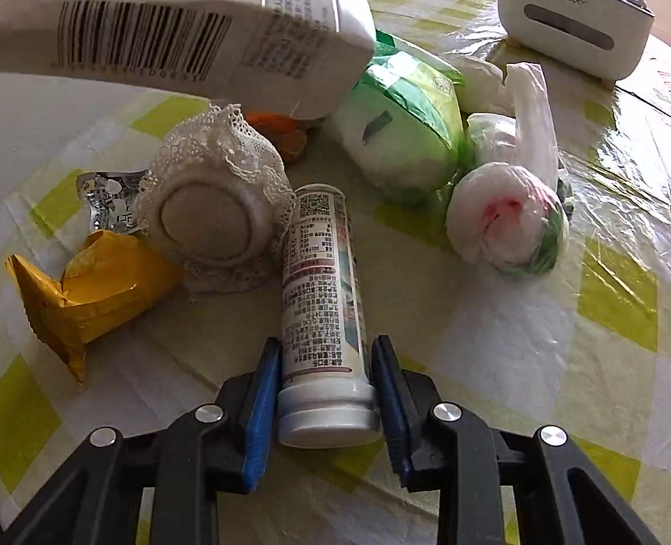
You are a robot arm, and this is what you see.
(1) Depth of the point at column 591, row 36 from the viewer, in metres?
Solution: Approx. 0.255 metres.
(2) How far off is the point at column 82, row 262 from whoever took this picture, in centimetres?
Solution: Approx. 13.3 centimetres.
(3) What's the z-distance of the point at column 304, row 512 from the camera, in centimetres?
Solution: Approx. 10.1 centimetres.
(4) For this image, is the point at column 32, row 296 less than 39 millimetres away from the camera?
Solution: Nope.
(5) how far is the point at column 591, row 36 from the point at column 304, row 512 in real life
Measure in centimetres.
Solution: Approx. 47.8 centimetres.
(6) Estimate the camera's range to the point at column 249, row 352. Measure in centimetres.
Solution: Approx. 13.7 centimetres.
